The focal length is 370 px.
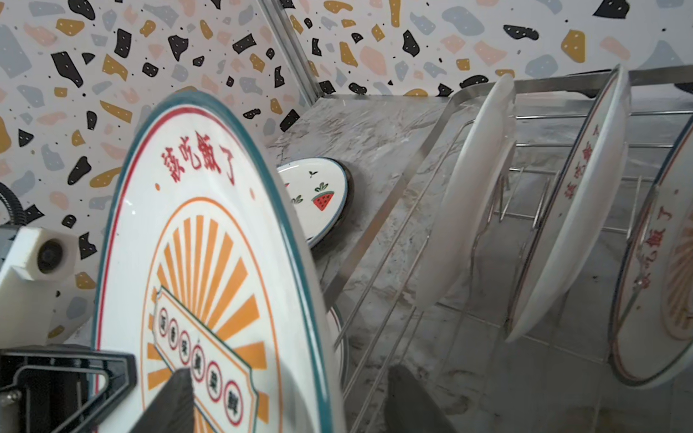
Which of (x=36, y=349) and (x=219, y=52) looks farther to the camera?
(x=219, y=52)

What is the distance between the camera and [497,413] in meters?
0.30

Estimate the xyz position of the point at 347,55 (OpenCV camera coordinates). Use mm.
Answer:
(-3, -305, 727)

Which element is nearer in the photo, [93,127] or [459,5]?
[459,5]

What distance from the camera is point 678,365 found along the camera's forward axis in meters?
0.19

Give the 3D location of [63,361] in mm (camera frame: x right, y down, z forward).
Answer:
(-156, 75, 192)

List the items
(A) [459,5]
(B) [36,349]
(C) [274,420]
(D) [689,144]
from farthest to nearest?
(A) [459,5], (D) [689,144], (B) [36,349], (C) [274,420]

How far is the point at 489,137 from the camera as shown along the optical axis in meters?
0.24

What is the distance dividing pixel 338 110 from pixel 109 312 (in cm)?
60.4

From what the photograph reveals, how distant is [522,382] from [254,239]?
271 millimetres

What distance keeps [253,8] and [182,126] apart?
0.71 meters

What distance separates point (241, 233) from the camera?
122 millimetres

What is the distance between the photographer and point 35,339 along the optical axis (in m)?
0.23

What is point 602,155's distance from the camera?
19.3 centimetres

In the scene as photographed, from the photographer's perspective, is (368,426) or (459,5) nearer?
(368,426)

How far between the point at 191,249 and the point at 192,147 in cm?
4.2

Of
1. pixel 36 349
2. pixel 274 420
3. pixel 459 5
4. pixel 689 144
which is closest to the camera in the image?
pixel 274 420

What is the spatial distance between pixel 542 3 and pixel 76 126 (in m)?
0.71

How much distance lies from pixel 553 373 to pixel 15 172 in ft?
2.40

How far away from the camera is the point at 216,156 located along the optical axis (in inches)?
4.90

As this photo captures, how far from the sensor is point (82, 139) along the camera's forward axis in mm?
574

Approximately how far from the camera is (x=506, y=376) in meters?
0.32

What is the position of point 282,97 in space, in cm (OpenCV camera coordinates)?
(-15.2, -25.8, 82.3)
